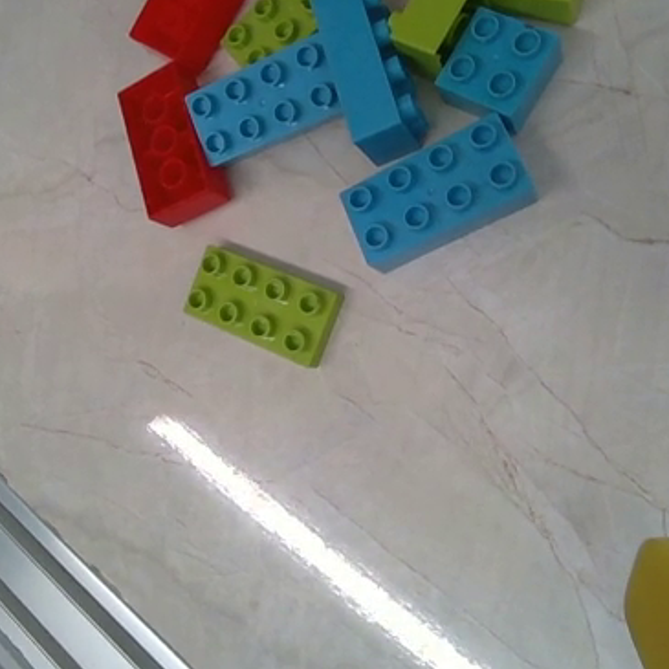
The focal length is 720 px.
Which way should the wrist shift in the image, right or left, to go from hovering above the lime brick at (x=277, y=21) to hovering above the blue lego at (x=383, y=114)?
right

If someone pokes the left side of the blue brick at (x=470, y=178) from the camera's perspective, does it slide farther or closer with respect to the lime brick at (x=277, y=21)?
farther

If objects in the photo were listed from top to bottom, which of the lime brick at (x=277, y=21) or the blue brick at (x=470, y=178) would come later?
the blue brick

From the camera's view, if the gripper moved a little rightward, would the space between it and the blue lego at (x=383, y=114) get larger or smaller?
smaller

